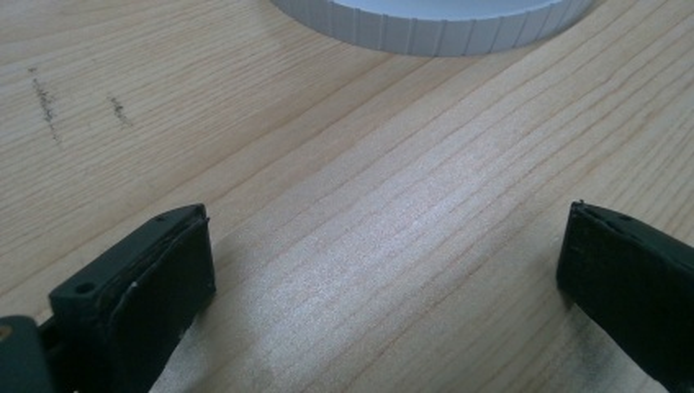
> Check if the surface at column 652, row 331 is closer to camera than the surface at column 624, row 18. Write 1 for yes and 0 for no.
1
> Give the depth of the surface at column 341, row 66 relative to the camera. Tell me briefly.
13.8 cm, roughly.
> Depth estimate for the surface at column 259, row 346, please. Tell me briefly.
Roughly 9.5 cm.
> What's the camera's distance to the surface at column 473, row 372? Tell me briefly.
Approximately 9.2 cm.
